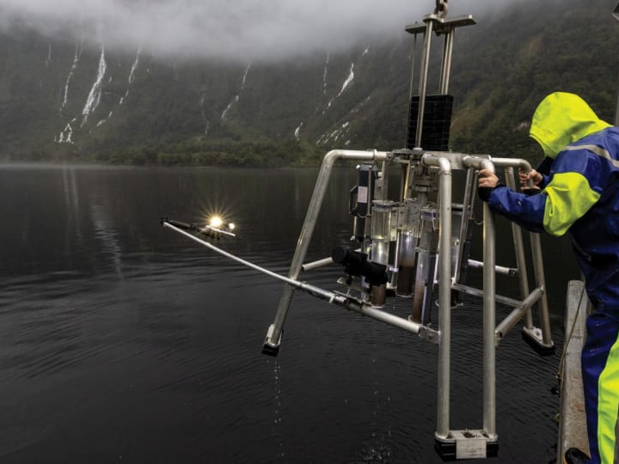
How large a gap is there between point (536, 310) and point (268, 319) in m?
6.07

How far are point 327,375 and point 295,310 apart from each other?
10.1ft

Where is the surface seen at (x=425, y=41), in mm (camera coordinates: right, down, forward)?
(1190, -1940, 4110)

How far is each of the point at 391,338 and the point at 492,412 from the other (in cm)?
448

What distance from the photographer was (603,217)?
238cm

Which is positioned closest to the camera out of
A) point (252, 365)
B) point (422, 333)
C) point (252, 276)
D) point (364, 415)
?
point (422, 333)

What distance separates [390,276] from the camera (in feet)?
18.4

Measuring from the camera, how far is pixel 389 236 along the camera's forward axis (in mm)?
4513

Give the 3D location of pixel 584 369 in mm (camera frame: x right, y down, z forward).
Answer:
(1743, 868, 2590)

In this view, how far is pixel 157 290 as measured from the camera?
1185 centimetres

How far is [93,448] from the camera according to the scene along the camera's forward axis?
17.6 feet

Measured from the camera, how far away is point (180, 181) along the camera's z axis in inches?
2658

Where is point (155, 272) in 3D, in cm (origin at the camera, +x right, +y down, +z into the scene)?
(-493, 130, 1384)

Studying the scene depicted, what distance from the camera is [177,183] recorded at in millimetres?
63284

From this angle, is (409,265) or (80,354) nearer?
(409,265)

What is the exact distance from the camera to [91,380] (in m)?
6.91

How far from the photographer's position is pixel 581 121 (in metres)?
2.61

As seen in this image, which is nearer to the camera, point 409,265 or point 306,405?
point 409,265

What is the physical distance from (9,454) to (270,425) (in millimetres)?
3083

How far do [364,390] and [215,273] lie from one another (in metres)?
8.16

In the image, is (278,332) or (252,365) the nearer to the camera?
(278,332)

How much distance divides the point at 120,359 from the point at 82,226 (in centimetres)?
1910

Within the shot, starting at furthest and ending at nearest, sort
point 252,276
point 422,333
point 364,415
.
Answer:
1. point 252,276
2. point 364,415
3. point 422,333
